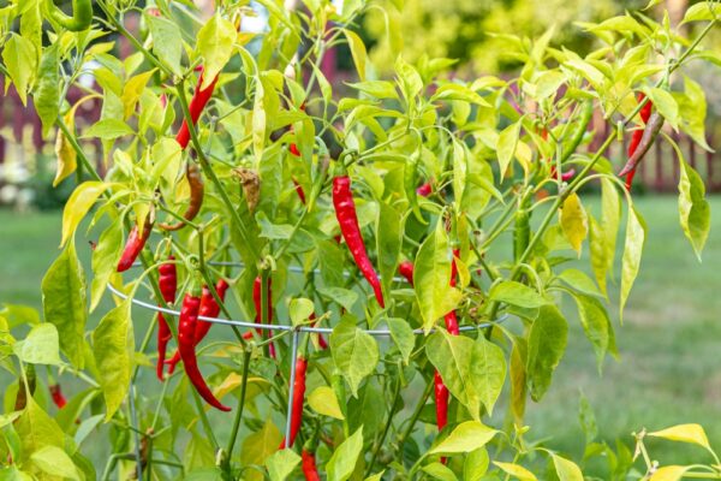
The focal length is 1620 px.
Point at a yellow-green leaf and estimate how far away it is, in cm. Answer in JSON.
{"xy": [465, 439], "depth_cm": 120.9}
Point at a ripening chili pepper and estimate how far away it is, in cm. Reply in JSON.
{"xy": [353, 232], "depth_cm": 129.7}
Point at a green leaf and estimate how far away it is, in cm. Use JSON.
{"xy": [66, 303], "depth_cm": 120.1}
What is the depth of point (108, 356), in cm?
120.1
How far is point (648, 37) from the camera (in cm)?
134.2
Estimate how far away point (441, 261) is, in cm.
119.1
